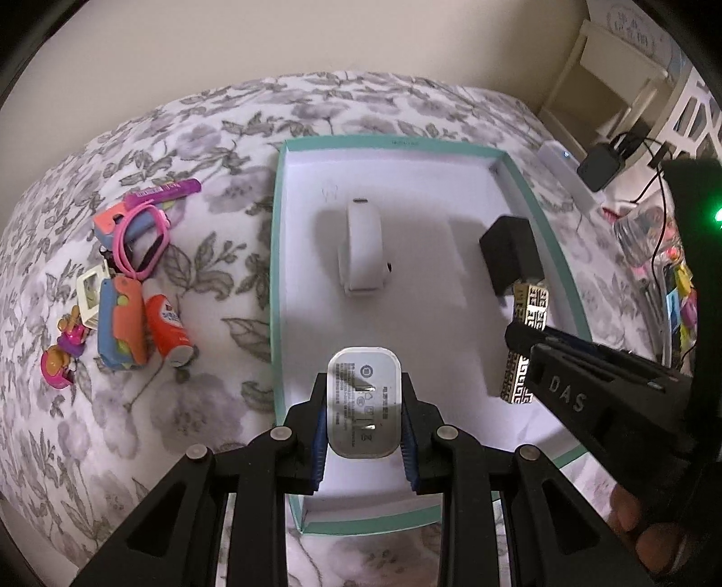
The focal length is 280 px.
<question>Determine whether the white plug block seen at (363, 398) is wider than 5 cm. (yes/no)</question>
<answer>no</answer>
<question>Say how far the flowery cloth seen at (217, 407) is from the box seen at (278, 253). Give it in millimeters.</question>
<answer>110</answer>
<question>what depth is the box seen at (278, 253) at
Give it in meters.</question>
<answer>0.173</answer>
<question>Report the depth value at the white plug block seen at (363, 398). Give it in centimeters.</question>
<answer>9.7</answer>
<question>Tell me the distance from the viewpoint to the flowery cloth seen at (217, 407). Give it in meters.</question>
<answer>0.160</answer>
